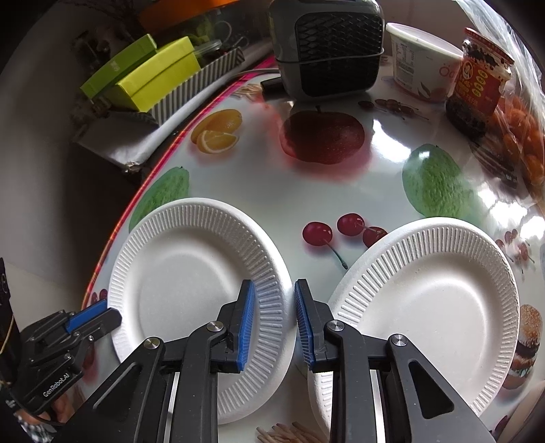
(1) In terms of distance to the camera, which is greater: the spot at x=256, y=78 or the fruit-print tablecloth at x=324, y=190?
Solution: the spot at x=256, y=78
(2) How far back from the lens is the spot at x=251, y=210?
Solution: approx. 163 millimetres
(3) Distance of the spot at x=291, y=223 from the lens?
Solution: approx. 152 millimetres
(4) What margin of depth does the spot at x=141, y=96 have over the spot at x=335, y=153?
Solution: approx. 73 millimetres
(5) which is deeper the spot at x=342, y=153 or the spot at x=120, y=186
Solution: the spot at x=120, y=186
